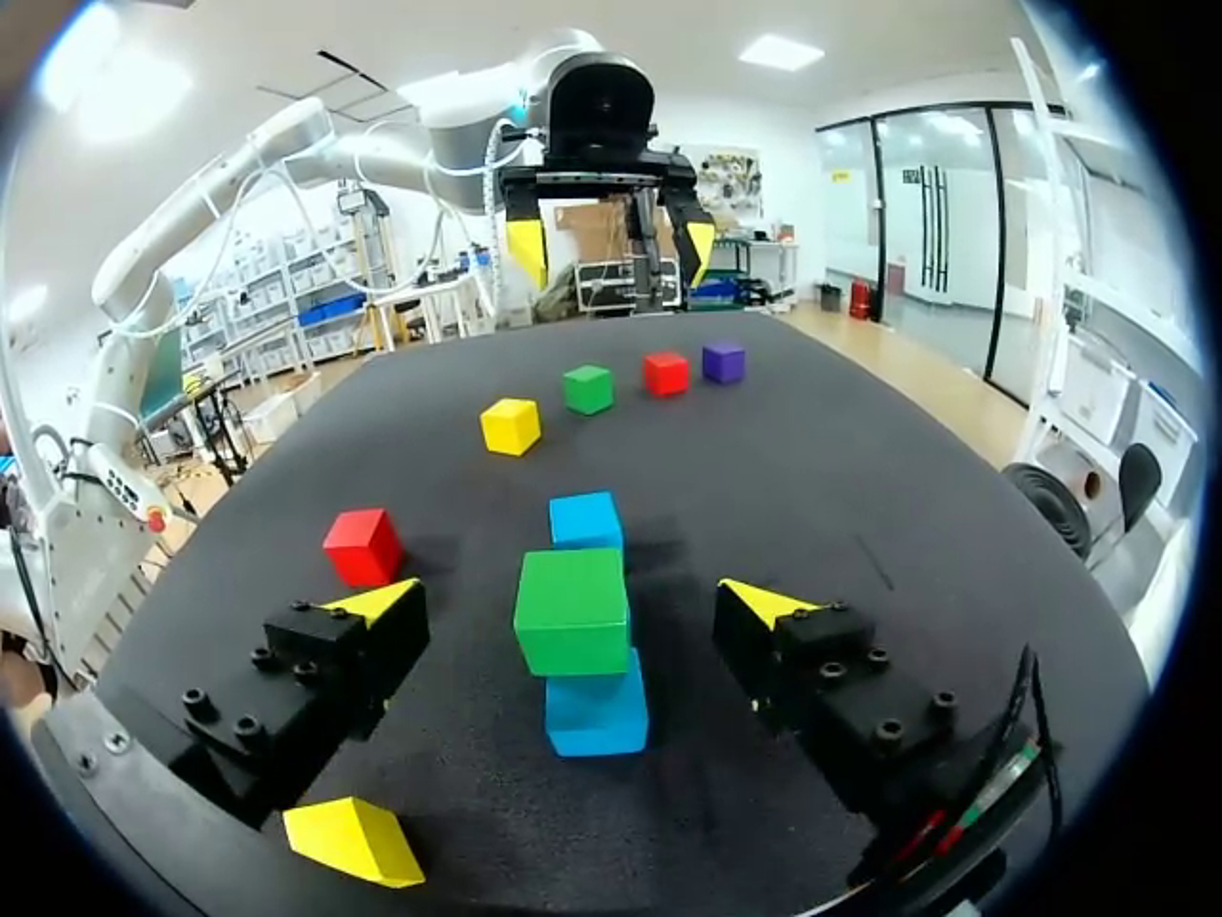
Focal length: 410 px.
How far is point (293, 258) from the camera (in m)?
3.427
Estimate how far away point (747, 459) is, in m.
0.255
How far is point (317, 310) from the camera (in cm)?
374.6
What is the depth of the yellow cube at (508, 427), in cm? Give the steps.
Real size ≈ 4.2 cm
Opposite edges: (482, 427), (539, 427)
Size in the image = 539 - 482 = 57 px
Distance from the camera = focal length × real size / size in the image = 410 × 4.2 / 57 = 30.2 cm
